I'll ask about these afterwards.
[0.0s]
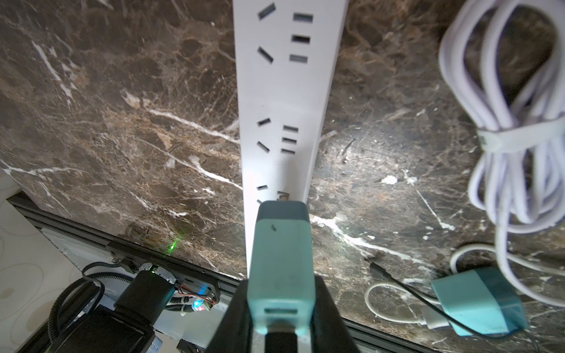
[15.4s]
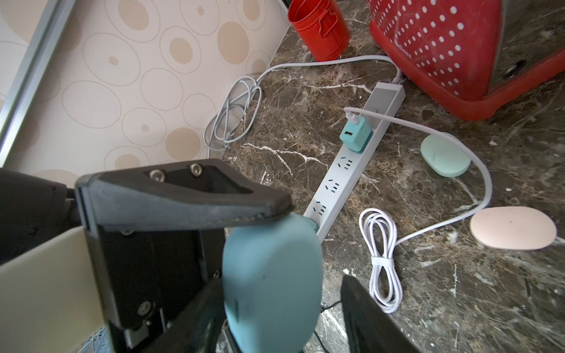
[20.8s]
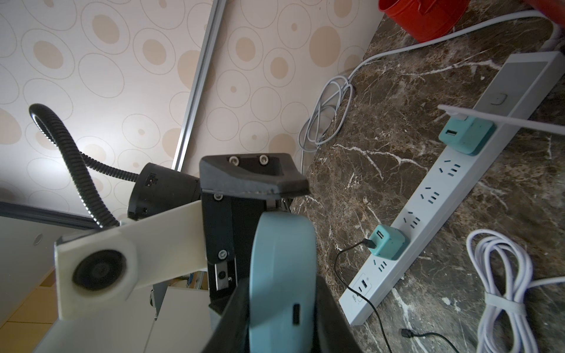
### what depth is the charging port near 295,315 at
7.0 centimeters, roughly.

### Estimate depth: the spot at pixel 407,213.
The spot at pixel 407,213 sits about 30.5 centimeters away.

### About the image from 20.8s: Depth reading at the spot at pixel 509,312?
Around 19.8 centimeters.

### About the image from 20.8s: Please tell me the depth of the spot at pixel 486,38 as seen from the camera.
Somewhere near 30.1 centimeters.

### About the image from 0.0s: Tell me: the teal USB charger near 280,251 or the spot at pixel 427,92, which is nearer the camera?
Looks like the teal USB charger near 280,251.

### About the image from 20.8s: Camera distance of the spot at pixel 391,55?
It's 47.9 centimeters away.

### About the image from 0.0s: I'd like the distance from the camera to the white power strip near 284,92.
Somewhere near 8.9 centimeters.

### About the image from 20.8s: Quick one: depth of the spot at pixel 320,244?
The spot at pixel 320,244 sits about 52.8 centimeters away.

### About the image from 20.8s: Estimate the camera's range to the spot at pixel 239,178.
About 10.2 centimeters.

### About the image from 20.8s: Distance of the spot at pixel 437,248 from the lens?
It's about 28.4 centimeters away.

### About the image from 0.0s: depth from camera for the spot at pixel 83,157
Somewhere near 22.0 centimeters.

